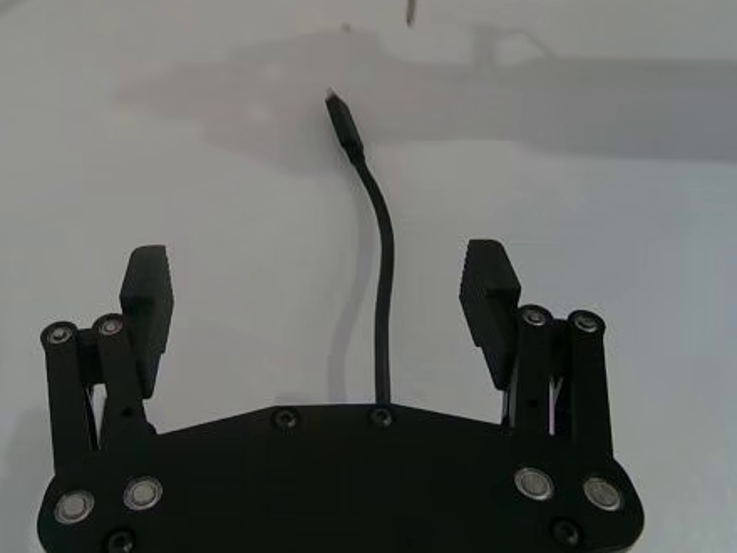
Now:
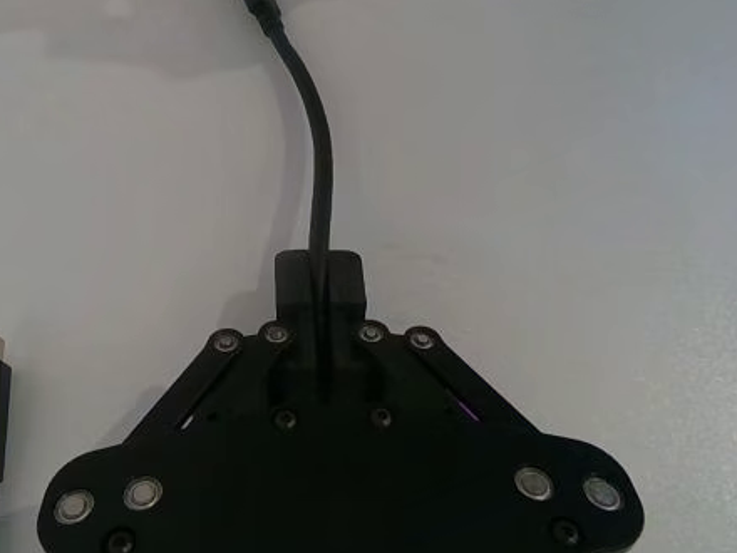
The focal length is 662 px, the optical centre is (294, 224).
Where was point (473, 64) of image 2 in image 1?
[515, 203]
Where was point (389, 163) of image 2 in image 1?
[443, 275]
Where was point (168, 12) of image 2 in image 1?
[275, 143]
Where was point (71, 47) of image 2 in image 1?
[197, 164]
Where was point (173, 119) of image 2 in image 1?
[273, 226]
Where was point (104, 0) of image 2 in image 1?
[226, 130]
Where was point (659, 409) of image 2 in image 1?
hidden
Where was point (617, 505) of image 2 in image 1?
on the gripper
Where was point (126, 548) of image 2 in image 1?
on the gripper
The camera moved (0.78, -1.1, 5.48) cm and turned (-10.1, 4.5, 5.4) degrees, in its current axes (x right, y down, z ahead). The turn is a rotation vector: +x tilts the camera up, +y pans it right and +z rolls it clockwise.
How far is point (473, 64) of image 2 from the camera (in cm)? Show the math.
Match in image 1: (515, 203)
Lens distortion: small
With the camera's turn undone = (515, 203) rotated by (10.1, -4.5, -5.4) degrees = (455, 68)
Shift in x = 455 − 473 = -18 px
Pixels from centre = 455 − 294 = 161 px
Depth = (focal length × move right − pixels from centre × move ahead) ÷ shift = (662 × 0.78 − 161 × 5.48) ÷ (-18) = (516.36 − 882.28) ÷ (-18) = -365.92 ÷ (-18) = 20.3 cm
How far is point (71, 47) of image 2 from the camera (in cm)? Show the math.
Match in image 1: (197, 164)
Lens distortion: small
With the camera's turn undone = (197, 164) rotated by (10.1, -4.5, -5.4) degrees = (128, 54)
Shift in x = 128 − 71 = 57 px
Pixels from centre = 128 − 294 = -166 px
Depth = (focal length × move right − pixels from centre × move ahead) ÷ shift = (662 × 0.78 − (-166) × 5.48) ÷ 57 = (516.36 − (-909.68)) ÷ 57 = 1426.04 ÷ 57 = 25.0 cm
